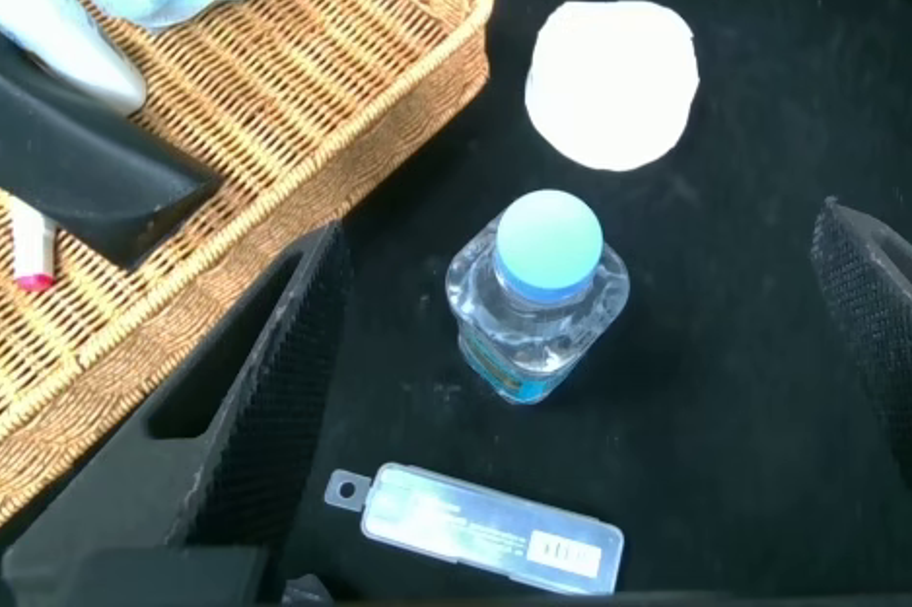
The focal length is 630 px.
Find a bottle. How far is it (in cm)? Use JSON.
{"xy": [535, 275], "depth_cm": 18.1}
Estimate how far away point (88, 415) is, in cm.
28.7
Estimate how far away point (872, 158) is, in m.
0.393
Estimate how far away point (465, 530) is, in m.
0.293
